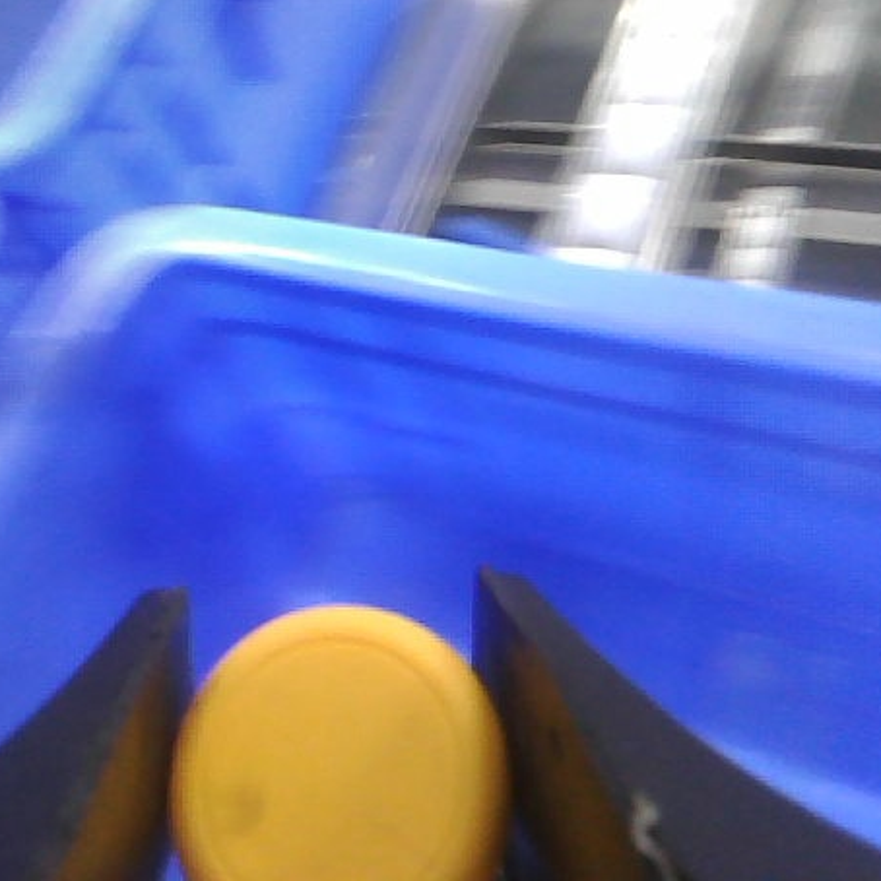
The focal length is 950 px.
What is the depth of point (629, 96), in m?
0.399
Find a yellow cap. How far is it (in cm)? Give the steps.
Location: (340, 755)
Edge pixels: (179, 743), (501, 743)
Size in the image = 501 - 179 = 322 px
Physical size ≈ 3.4 cm
Distance = focal length · physical size / size in the image = 950 · 3.4 / 322 = 10.0 cm
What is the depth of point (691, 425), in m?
0.198
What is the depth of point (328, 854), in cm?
9.6
